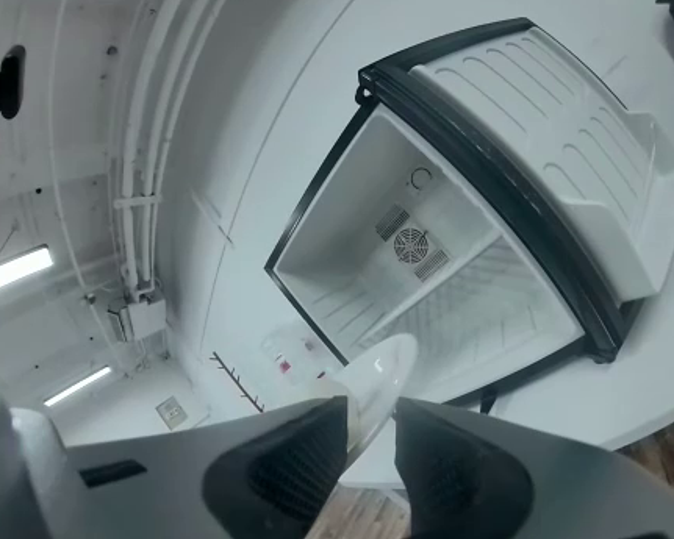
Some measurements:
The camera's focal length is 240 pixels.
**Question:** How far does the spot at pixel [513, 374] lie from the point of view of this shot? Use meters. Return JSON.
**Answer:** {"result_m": 0.269}

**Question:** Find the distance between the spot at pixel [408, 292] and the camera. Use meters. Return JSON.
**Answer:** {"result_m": 0.562}

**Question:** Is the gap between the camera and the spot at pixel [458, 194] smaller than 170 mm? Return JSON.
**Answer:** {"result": false}

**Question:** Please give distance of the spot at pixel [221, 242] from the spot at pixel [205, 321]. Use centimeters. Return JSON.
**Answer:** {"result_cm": 117.3}

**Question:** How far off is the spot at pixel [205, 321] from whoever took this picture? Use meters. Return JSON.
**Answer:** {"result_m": 2.537}

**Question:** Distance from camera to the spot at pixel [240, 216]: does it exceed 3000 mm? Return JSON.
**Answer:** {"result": false}

